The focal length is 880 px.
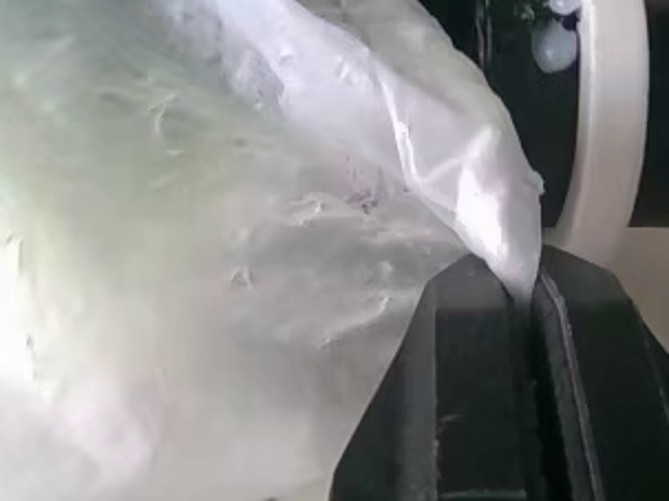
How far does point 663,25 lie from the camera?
0.471 ft

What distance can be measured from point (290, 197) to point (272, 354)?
1.8 cm

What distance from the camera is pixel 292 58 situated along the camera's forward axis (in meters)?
0.10

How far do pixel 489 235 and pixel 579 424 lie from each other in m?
0.03

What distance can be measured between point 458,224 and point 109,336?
3.9 centimetres

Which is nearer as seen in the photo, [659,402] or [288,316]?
[659,402]

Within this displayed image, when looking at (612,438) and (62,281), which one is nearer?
(612,438)

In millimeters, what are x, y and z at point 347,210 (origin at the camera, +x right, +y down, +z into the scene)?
(2, -5, 104)

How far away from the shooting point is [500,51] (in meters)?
0.13

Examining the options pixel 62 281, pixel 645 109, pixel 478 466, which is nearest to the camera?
pixel 478 466

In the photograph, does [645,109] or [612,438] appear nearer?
[612,438]

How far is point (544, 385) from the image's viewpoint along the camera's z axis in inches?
2.82

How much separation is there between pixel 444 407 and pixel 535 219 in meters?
0.03

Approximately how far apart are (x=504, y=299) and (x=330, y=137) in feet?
0.12

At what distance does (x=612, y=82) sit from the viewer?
131 mm

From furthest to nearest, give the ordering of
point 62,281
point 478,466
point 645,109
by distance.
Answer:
1. point 645,109
2. point 62,281
3. point 478,466

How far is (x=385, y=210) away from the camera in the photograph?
0.10 m

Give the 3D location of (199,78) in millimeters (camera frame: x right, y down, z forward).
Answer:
(-16, -21, 105)

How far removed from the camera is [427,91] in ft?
0.32

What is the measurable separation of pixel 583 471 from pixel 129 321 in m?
0.05

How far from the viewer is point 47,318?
3.82 inches

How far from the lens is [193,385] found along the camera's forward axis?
0.329ft

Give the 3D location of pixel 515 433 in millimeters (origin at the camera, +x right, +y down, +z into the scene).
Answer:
(13, 14, 64)
